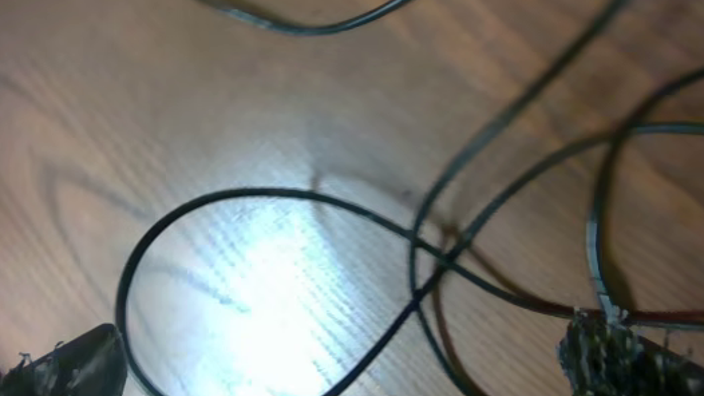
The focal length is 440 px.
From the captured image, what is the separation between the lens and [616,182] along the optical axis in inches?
8.08

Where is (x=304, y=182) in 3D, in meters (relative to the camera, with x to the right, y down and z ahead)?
(-0.027, -0.009, 0.247)

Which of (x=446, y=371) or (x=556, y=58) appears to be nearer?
(x=556, y=58)

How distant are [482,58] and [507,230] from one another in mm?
86

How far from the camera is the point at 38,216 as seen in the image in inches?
12.06

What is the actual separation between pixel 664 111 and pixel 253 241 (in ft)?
0.711

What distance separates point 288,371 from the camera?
0.257 m

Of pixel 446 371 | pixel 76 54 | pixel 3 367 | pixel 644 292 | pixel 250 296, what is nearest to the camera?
pixel 644 292

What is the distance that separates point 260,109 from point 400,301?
0.135 metres

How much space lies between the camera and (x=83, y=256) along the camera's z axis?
29.6cm

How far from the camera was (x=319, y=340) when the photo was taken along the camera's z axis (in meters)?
0.250

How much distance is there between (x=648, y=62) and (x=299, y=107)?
0.169 metres

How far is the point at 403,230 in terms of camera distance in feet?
0.765

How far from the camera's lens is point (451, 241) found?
0.227 m

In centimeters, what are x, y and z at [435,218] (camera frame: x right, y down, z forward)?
(4.3, 1.1, 22.8)

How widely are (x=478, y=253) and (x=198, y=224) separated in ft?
0.547

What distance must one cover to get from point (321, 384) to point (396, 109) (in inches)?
6.42

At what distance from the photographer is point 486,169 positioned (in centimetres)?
22.0

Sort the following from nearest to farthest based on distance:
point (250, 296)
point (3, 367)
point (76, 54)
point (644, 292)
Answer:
point (644, 292) < point (250, 296) < point (76, 54) < point (3, 367)

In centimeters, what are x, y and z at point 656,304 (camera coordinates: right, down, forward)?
(14.0, 4.9, 20.4)

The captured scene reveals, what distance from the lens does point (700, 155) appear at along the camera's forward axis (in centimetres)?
19.6

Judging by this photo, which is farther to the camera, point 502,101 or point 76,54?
point 76,54

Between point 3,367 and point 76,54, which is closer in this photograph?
point 76,54
